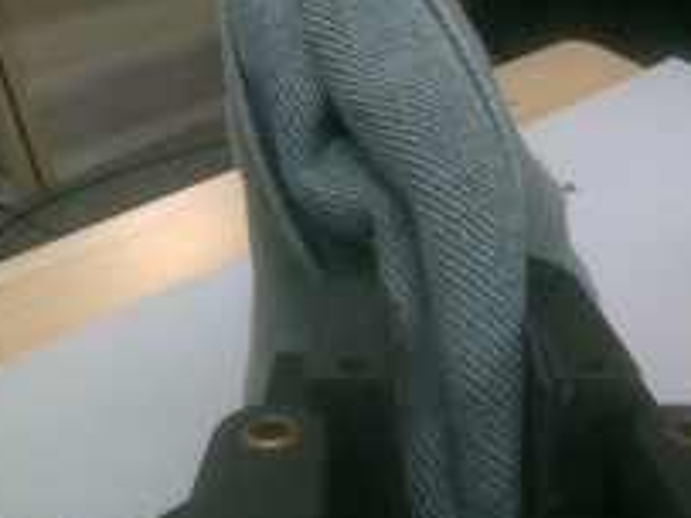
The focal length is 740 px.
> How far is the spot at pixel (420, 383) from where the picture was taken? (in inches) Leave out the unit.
3.5
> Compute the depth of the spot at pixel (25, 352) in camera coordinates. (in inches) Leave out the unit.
14.9
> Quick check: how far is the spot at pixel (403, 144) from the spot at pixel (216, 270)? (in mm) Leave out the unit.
345
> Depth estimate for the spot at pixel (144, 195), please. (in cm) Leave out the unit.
155.0
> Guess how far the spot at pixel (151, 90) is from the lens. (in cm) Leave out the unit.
186.6
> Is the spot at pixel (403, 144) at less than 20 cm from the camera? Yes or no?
Yes
